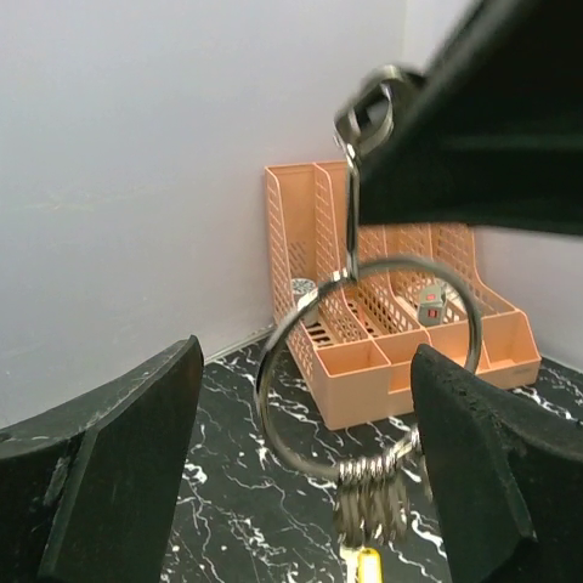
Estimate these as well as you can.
> How far ahead, along the approach direction, is the yellow key tag from the gripper fingers, in inches? Return JSON.
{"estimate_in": 0.5}
> how much left or right till im lined up with the yellow key tag
Report lengths in inches. Return JSON. Count right as positive.
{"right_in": 2.4}
